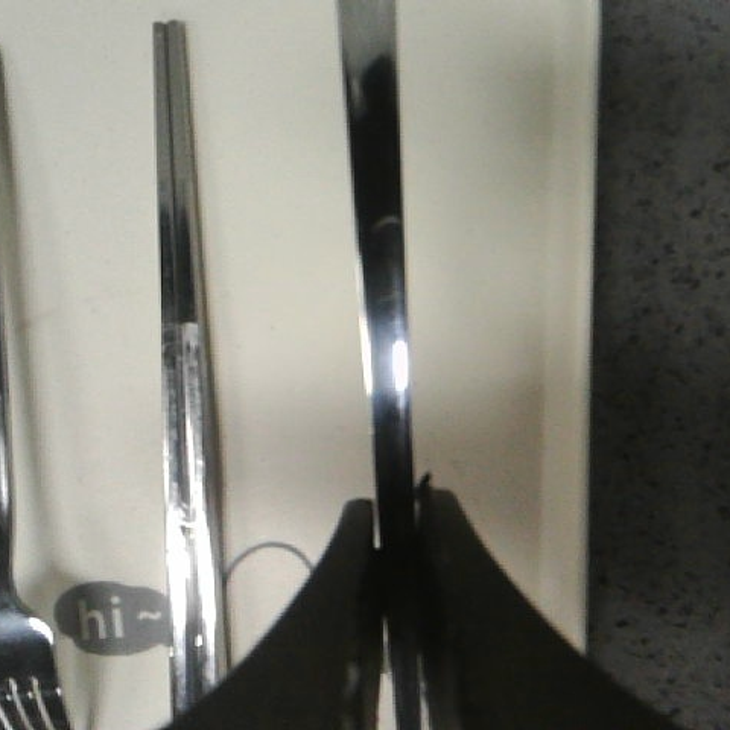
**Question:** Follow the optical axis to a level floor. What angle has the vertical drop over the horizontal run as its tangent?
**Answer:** ~83°

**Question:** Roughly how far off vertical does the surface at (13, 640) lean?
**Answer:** ~80°

